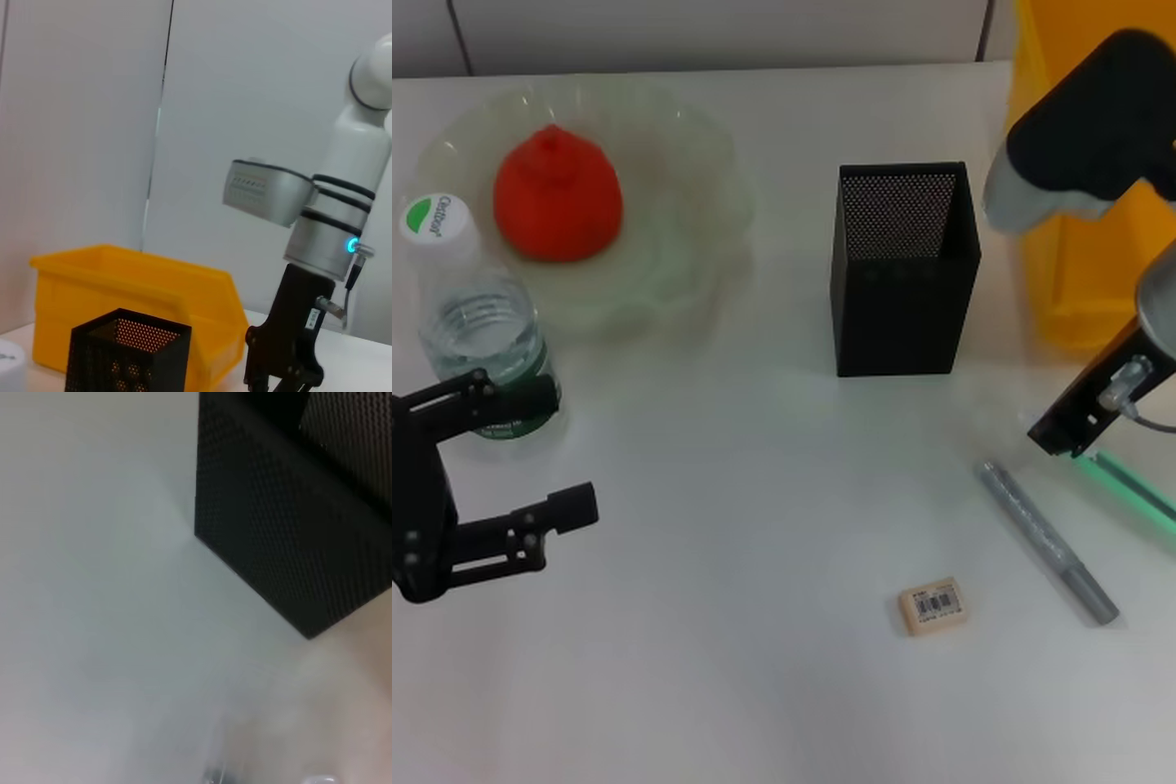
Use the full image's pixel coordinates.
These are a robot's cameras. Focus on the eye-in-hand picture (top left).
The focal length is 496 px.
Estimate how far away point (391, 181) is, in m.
2.82
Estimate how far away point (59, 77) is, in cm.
65.9
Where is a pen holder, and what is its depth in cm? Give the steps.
Location: (129, 354)
Endpoints: (68, 350), (189, 350)
Size in pixels = 189 − 68 = 121 px
Physical size ≈ 9.4 cm
Depth = focal length × physical size ÷ size in pixels = 496 × 9.4 ÷ 121 = 38.5 cm
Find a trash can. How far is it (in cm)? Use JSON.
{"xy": [137, 298], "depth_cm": 48.8}
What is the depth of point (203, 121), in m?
0.94
